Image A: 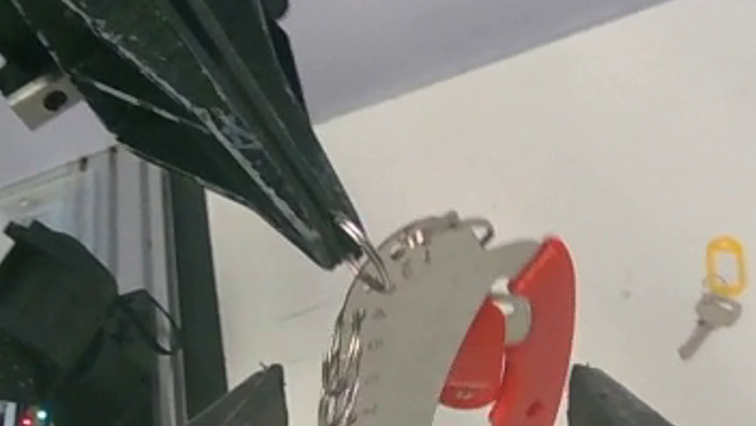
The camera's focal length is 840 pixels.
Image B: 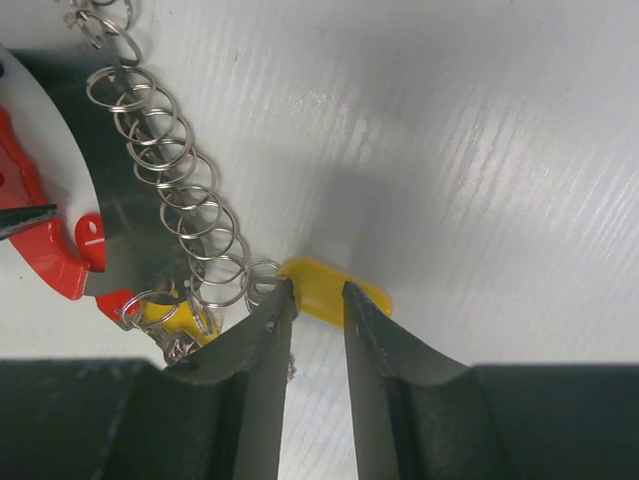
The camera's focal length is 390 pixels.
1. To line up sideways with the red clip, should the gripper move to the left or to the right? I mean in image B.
left
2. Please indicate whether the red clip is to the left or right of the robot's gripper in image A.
right
